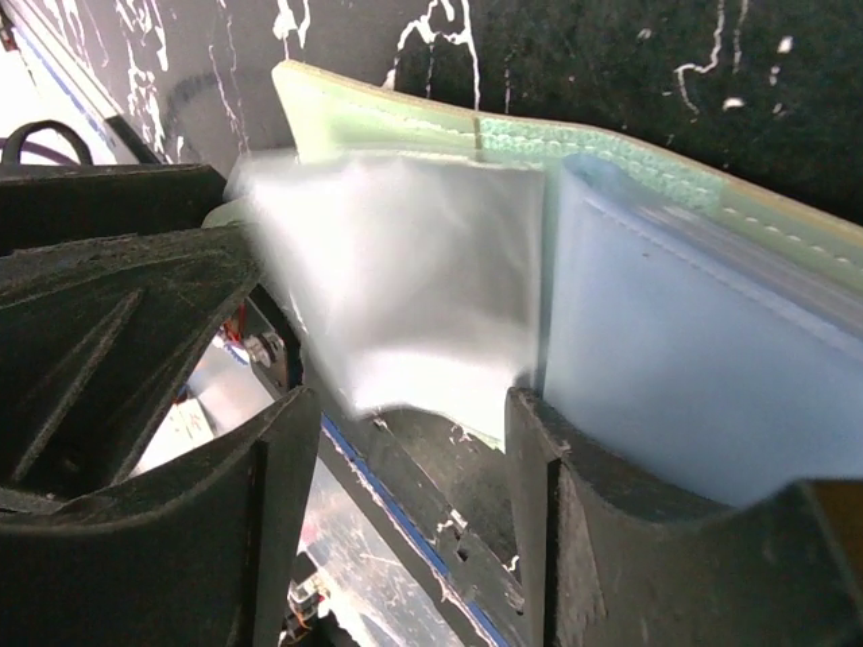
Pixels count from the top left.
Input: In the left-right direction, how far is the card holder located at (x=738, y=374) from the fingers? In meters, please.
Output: right 0.049
